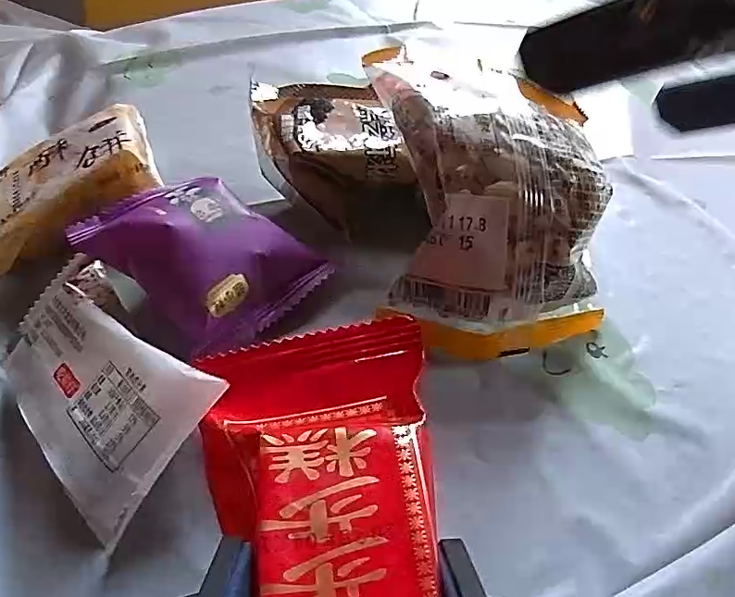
Distance, the white sachet at [109, 404] to the brown foil packet at [336, 144] in m? Number only.

0.107

Is the purple pouch at [206, 255] less than 0.21m out from the lens?

Yep

Tell me: the brown foil packet at [336, 144] or point [628, 596], which is nearer the camera?

point [628, 596]

Any idea how far the red cake packet at [331, 542] is from the cloth-covered desk at [678, 422] in m? Number only.

0.120

camera to the cloth-covered desk at [678, 422] distance pls
Report lengths in m. Number only.

0.154

Find the distance between point [23, 158] and the camera. Report lengths in m. Number only.

0.208

Tell which is farther away: the white sachet at [109, 404] or the red cake packet at [331, 542].

white sachet

Report the depth value at the yellow pastry pack at [68, 181]. Report lengths in m. Number only.

0.184

